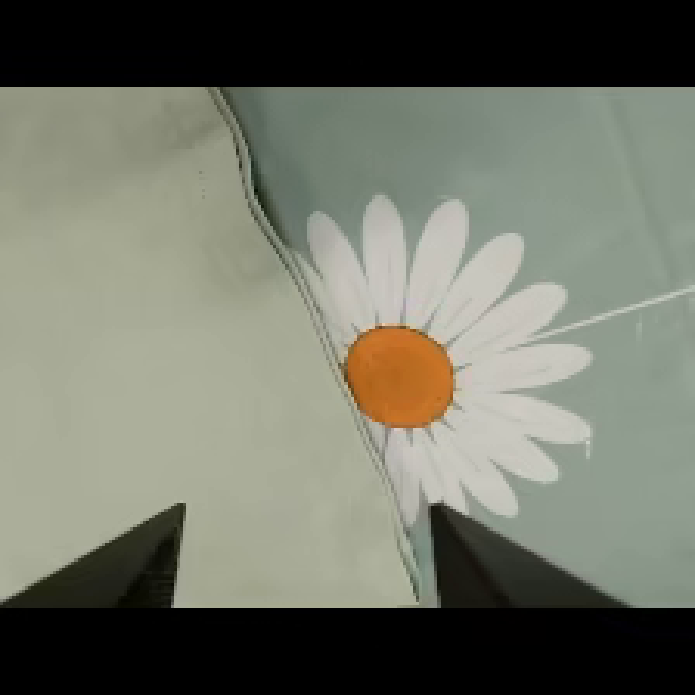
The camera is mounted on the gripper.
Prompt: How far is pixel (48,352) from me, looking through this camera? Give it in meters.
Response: 0.317 m

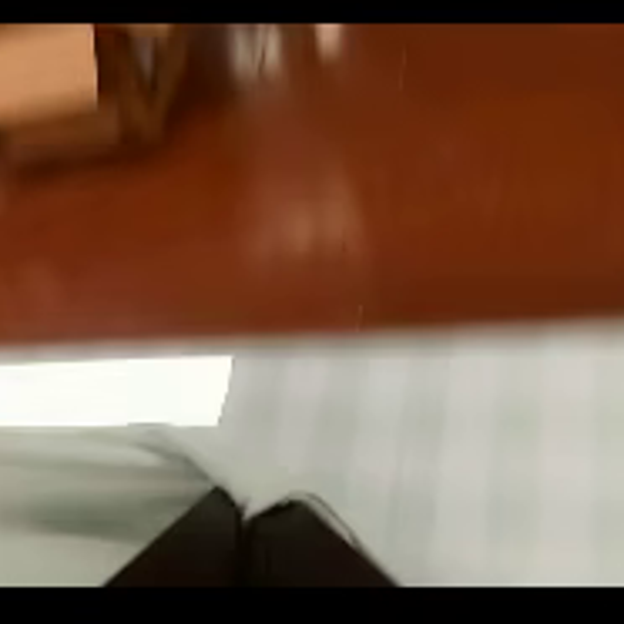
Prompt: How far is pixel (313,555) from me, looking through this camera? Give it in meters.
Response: 0.143 m

